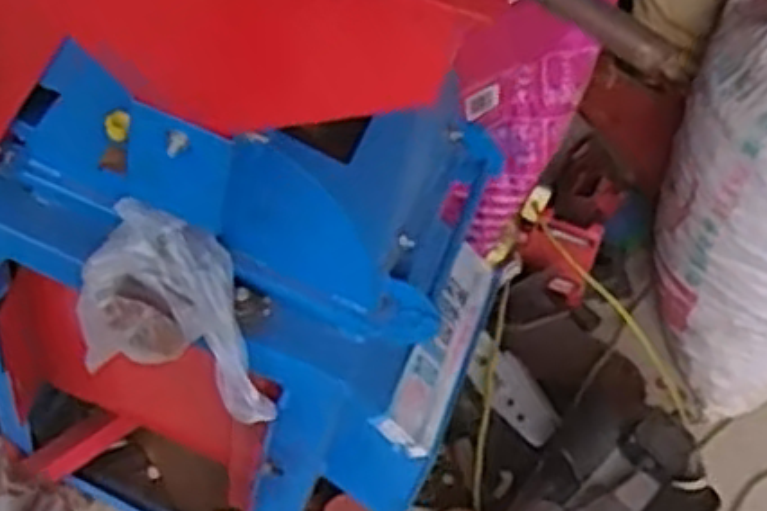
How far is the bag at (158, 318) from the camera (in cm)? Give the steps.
Edge pixels: (119, 202), (270, 421)
True span ~ 23.5 cm
Span in pixels = sqrt((270 - 119)**2 + (421 - 202)**2) = 266 px
Focal length ~ 1090 px
Distance = focal length * true span / span in pixels = 1090 * 23.5 / 266 = 96.3 cm
